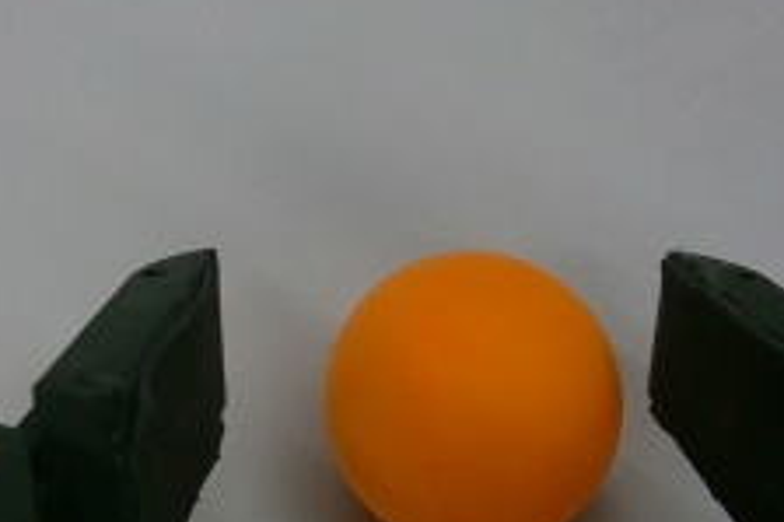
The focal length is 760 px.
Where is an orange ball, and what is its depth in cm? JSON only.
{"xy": [474, 401], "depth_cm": 8.7}
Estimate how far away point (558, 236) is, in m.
0.138
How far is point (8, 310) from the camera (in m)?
0.128
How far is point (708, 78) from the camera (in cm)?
15.7
